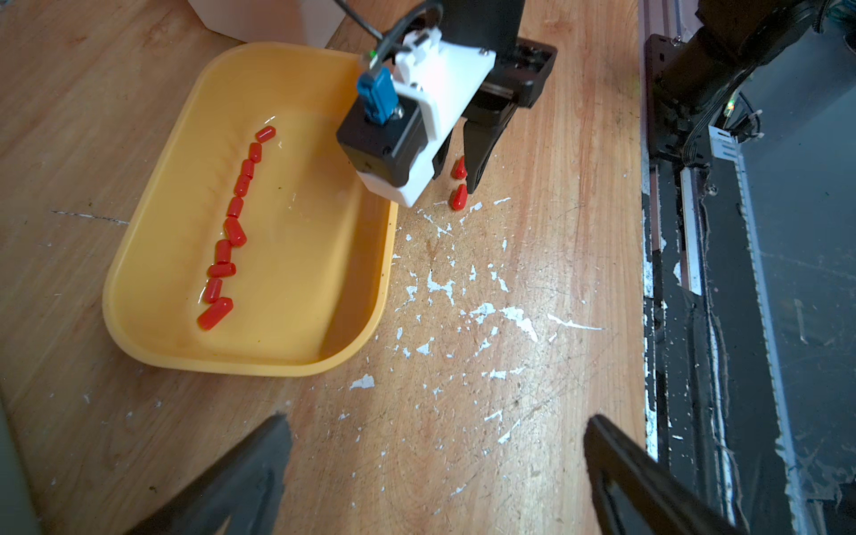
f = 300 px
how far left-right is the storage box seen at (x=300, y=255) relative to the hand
0.112 meters to the left.
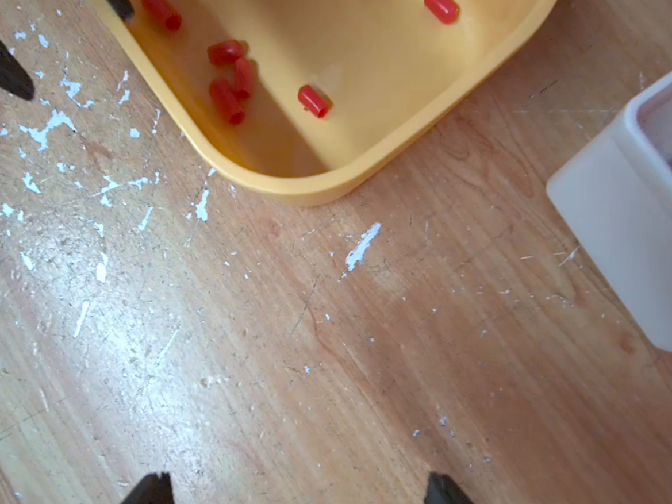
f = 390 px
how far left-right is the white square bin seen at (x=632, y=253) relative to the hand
0.135 meters to the right.
